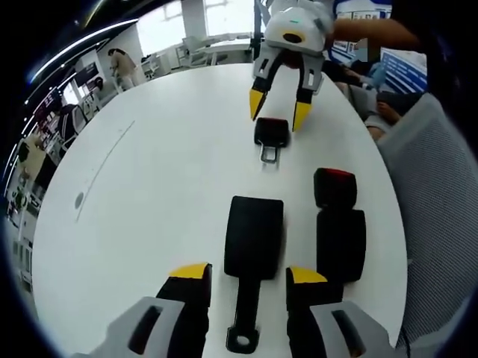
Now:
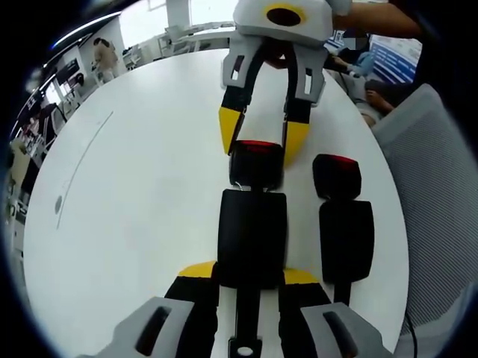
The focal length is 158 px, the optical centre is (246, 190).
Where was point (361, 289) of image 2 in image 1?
[356, 292]
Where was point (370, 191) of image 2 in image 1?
[370, 199]
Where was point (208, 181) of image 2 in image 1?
[221, 186]
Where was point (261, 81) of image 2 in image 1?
[273, 97]
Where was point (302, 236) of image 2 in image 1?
[299, 237]
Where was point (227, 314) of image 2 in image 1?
[227, 302]
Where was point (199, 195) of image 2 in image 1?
[212, 197]
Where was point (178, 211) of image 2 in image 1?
[193, 210]
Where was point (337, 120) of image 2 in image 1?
[342, 133]
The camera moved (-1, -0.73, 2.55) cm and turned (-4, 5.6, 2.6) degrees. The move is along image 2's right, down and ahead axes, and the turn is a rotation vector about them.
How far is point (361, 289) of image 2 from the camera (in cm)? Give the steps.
Same point in image 1: (356, 292)
Lens distortion: too large to triangulate
Depth by eye ≈ 11.5 cm
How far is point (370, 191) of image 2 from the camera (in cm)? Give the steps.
Same point in image 1: (370, 199)
Lens distortion: too large to triangulate
Depth by eye ≈ 16.7 cm
